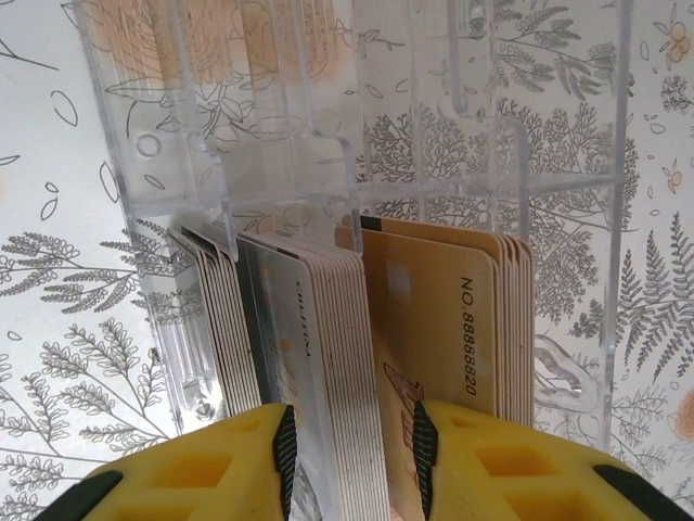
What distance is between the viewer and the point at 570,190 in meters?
0.20

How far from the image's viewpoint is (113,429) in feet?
0.51

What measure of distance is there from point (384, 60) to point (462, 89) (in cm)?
3.6

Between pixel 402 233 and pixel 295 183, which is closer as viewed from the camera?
pixel 402 233

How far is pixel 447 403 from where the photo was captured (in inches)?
3.45

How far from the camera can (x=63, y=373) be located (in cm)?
14.5

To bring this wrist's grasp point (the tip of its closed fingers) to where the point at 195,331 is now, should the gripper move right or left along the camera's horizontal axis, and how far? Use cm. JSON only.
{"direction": "left", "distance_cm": 5.8}

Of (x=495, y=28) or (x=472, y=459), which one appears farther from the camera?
(x=495, y=28)

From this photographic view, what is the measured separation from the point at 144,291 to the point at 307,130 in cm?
8.2

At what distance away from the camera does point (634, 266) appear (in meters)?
0.23

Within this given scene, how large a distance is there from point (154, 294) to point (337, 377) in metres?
0.09

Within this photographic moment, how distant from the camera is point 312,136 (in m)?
0.16

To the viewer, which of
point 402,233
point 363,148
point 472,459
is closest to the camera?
point 472,459

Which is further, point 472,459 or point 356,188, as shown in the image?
point 356,188

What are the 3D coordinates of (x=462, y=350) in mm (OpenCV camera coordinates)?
(23, 19, 87)

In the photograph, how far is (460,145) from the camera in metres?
0.18

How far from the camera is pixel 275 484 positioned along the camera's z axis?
79mm

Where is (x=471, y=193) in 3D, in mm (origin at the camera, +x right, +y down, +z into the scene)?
(53, -29, 184)

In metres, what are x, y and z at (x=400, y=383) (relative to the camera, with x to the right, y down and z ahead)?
(0.013, 0.032, 0.109)

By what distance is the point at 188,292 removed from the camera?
0.502 ft

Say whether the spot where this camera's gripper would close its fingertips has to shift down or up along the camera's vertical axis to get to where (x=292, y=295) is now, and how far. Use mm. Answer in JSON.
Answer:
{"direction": "up", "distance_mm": 27}

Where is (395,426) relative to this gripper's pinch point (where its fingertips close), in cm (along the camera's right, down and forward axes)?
(1.1, 0.9, 1.9)

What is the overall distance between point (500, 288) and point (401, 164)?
0.338ft

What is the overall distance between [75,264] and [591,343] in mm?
244

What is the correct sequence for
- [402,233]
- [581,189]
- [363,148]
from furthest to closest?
[581,189]
[363,148]
[402,233]

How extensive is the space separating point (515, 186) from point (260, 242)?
0.13m

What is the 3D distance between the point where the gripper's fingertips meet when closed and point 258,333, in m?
0.05
